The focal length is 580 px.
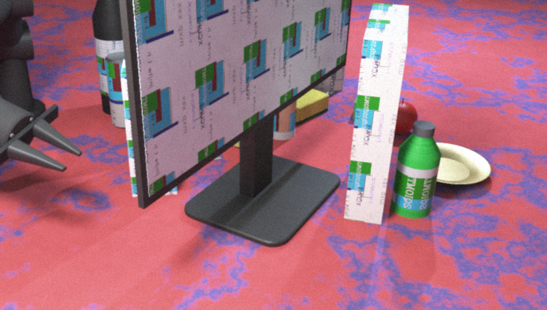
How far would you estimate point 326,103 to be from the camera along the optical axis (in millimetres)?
1170

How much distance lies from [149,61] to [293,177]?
1.368 feet

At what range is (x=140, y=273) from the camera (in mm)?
730

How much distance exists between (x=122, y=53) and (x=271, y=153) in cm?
36.3

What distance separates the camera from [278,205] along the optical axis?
85.8 centimetres

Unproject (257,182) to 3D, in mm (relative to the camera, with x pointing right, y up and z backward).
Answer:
(-25, -41, -868)

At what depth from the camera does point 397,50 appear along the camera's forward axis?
0.72 m

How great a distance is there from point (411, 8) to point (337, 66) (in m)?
1.07

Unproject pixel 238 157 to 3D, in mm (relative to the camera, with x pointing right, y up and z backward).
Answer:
(-61, -4, -1003)

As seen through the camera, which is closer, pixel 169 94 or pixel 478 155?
pixel 169 94

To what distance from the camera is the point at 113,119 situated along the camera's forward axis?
1.08 meters

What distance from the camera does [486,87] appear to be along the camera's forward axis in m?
1.33

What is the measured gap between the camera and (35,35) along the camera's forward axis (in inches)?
61.42

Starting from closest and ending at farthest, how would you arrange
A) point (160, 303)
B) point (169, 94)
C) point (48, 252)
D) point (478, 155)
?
point (169, 94), point (160, 303), point (48, 252), point (478, 155)

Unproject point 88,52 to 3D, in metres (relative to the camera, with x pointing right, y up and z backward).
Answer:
(-0.462, 0.255, -1.455)

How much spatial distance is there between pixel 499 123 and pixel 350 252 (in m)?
0.55

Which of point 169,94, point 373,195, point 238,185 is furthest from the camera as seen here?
point 238,185

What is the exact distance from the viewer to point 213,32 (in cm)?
64.6

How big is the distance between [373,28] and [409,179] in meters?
0.22

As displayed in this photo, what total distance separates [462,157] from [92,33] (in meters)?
1.06

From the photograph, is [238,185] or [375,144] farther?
[238,185]

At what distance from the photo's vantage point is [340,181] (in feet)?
3.09

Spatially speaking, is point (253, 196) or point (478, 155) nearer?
point (253, 196)
